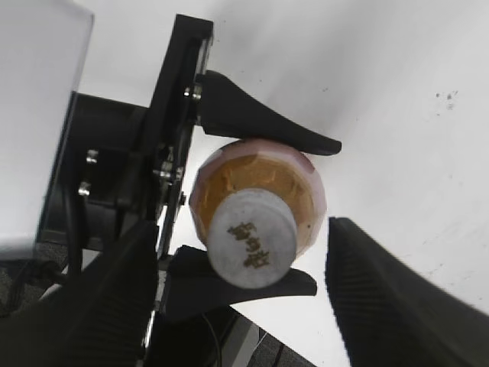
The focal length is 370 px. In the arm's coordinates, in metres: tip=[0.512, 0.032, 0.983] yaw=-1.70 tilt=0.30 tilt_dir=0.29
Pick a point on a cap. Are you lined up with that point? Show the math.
Cap: pixel (252, 238)
Spot straight below the gripper: (242, 248)
Gap right in the picture ≈ 0.004 m
Gap up in the picture ≈ 0.007 m
Picture right, in the arm's axes = (cos(yaw), sin(yaw)) = (cos(-1.70), sin(-1.70)) = (-0.129, -0.992)
Picture up, in the arm's axes = (-sin(yaw), cos(yaw)) = (0.992, -0.129)
Move = gap right × picture right + gap up × picture up = 0.004 × (-0.129, -0.992) + 0.007 × (0.992, -0.129) = (0.006, -0.005) m
New position = tip + move = (0.512, 0.032) + (0.006, -0.005) = (0.518, 0.027) m
Length of the move = √(0.006² + (-0.005)²) = 0.008 m
Lined up (within 0.02 m)? 0.008 < 0.02, so yes
